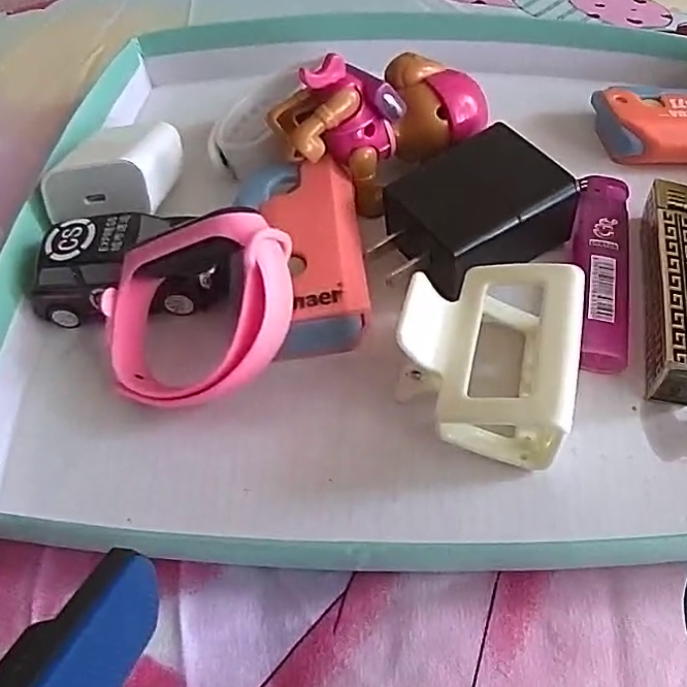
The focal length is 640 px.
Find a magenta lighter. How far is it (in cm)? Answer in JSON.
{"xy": [601, 206], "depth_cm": 21.1}
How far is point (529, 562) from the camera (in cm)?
14.6
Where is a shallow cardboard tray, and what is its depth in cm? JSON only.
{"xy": [309, 467], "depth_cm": 17.4}
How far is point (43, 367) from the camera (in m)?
0.19
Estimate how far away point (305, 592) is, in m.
0.16
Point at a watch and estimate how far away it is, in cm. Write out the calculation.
Location: (224, 234)
Edge pixels: (187, 223), (217, 398)
Size in the image = √((217 − 187)² + (398 − 223)²) = 178 px
Real size ≈ 4.8 cm
Distance = focal length × real size ÷ size in the image = 640 × 4.8 ÷ 178 = 17.3 cm
